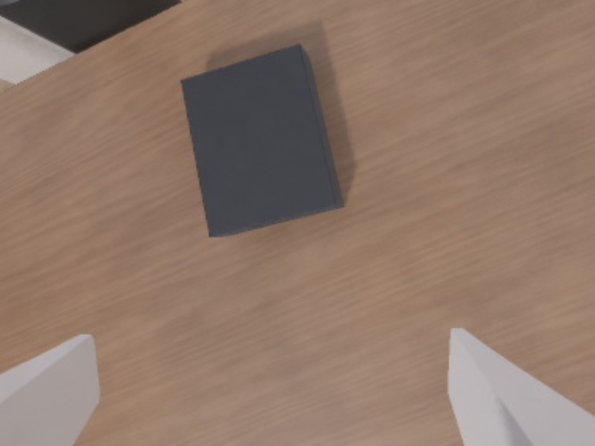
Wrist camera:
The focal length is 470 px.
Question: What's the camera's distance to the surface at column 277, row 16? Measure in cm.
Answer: About 25.9 cm

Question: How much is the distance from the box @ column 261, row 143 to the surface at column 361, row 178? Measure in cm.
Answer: About 5.5 cm

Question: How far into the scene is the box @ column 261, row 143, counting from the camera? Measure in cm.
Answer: About 23.6 cm

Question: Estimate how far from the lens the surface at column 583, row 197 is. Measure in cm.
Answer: About 21.2 cm

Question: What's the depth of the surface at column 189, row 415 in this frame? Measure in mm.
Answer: About 267 mm

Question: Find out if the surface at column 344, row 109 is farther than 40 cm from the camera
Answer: No

